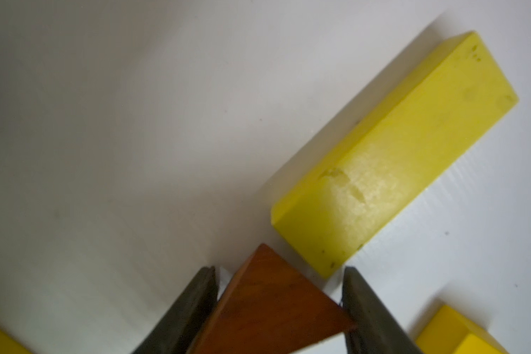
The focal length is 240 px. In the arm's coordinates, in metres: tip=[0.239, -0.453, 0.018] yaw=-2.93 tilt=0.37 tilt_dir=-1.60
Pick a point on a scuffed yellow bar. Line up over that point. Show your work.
Scuffed yellow bar: pixel (394, 155)
Spot straight below the gripper: (278, 275)
Offset right in the picture ≈ 0.037 m
Offset up in the picture ≈ 0.049 m
Picture right, in the arm's axes = (cos(yaw), sin(yaw)) = (cos(-2.93), sin(-2.93)) = (-0.978, -0.210)
Picture up, in the arm's axes = (-sin(yaw), cos(yaw)) = (0.210, -0.978)
Move = offset right × picture right + offset up × picture up = 0.037 × (-0.978, -0.210) + 0.049 × (0.210, -0.978) = (-0.026, -0.056) m
Goal = tip + move = (0.239, -0.453) + (-0.026, -0.056) = (0.213, -0.509) m
Length of the move = √((-0.026)² + (-0.056)²) = 0.062 m
Lined up to begin with (within 0.02 m)? 0.062 ≥ 0.02, so no
